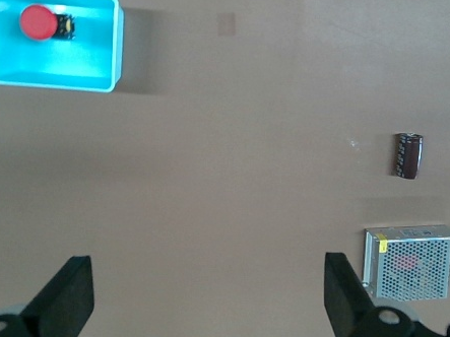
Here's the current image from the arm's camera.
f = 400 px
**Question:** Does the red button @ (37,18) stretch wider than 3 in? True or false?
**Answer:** false

